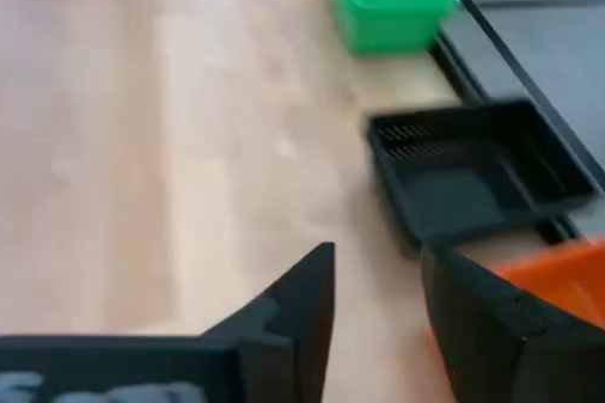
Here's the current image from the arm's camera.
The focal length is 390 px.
- How distant is the green basket at column 392, row 6 from the gripper fingertips? Use inches. Roughly is fine. Don't use digits.
- fourteen inches
- To line the hand up with the orange basket at column 599, row 278, how far left or right, and how far up or down? Use inches. Roughly is fine. Don't use digits.
- right: seven inches, down: four inches
- How far away does the orange basket at column 599, row 278 sit from the point where this was shot? Use inches. Roughly is fine. Don't use digits.
- eleven inches
